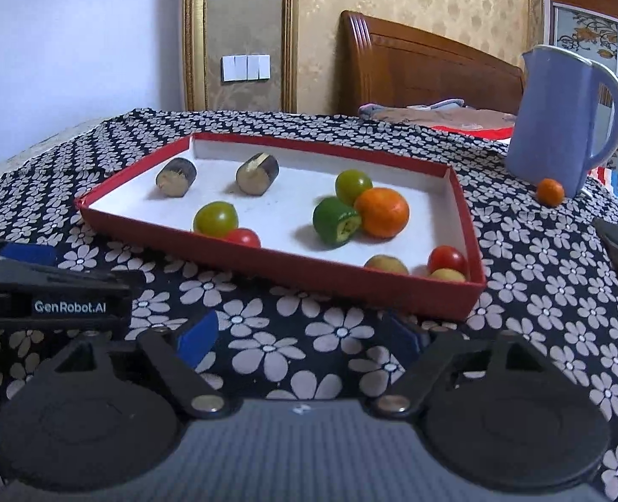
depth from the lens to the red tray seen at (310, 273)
Looks like 7.4 in.
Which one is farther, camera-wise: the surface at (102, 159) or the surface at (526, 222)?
I think the surface at (102, 159).
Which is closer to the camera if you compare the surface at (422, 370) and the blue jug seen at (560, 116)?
Going with the surface at (422, 370).
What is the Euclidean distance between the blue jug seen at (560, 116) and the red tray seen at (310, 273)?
18.3 in
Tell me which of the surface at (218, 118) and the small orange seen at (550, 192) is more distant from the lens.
I think the surface at (218, 118).
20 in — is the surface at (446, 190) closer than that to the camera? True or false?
true
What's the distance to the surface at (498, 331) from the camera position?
Close to 6.7 in.
